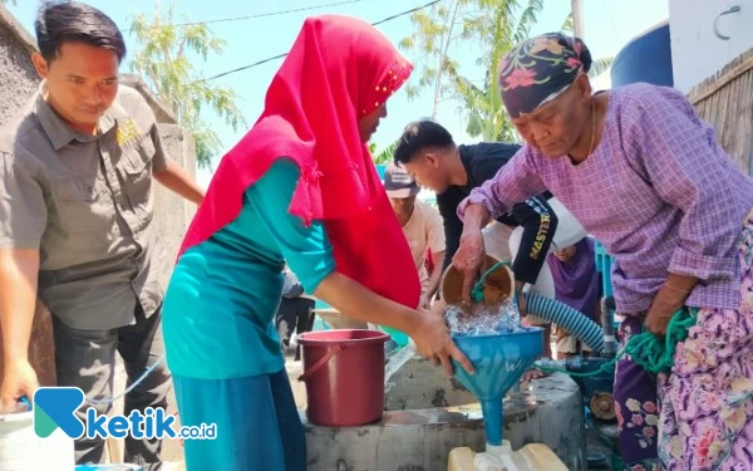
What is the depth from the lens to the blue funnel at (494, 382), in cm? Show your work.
Edges: (497, 333), (497, 445)
Actual size across the view ≈ 33.6 cm
Size in pixels = 445 − 333 = 112 px
Focal length ≈ 640 px
Distance = focal length × actual size ÷ size in pixels = 640 × 33.6 ÷ 112 = 192.0 cm
